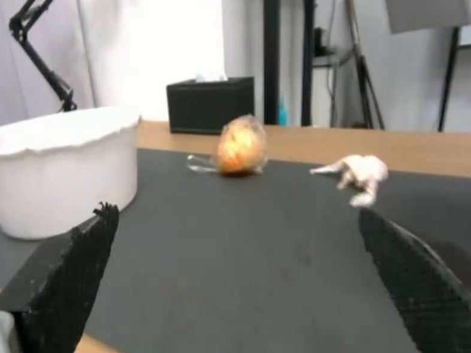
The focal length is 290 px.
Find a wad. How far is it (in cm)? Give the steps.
Location: (358, 174)
Edge pixels: (340, 189), (367, 154)
Size in pixels = sqrt((367 - 340)^2 + (189 - 154)^2) = 44 px
Real size: about 6.8 cm
Distance = focal length * real size / size in pixels = 290 * 6.8 / 44 = 44.8 cm
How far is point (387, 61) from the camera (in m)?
2.465
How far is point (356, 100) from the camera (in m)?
2.656
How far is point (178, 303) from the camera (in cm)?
26.7
